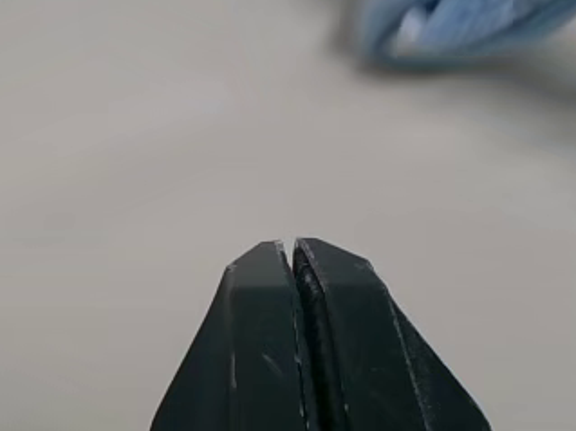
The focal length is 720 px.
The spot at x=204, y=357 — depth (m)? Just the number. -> 0.071
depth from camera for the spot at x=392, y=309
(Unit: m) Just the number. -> 0.076
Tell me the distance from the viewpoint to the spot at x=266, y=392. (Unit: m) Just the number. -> 0.065
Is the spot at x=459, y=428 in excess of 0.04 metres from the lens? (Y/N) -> Y.
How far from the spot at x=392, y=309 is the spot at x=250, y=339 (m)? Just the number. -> 0.016
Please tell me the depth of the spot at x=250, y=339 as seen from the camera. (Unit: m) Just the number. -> 0.071
